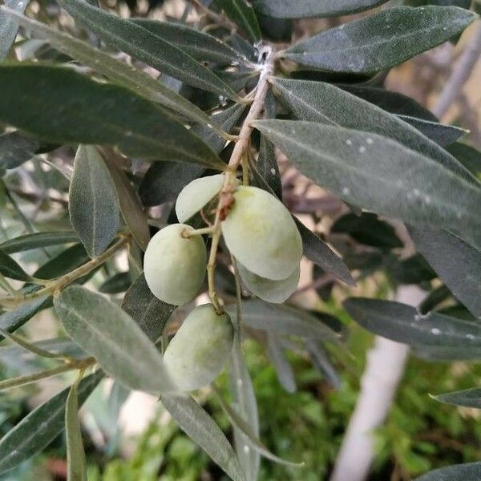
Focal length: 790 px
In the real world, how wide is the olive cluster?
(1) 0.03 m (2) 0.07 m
1
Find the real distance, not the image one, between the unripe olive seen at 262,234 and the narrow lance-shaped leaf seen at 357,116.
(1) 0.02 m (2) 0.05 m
2
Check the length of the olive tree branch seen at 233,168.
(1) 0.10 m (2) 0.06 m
2
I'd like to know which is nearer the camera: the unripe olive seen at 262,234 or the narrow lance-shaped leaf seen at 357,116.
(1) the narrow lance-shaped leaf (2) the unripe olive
2
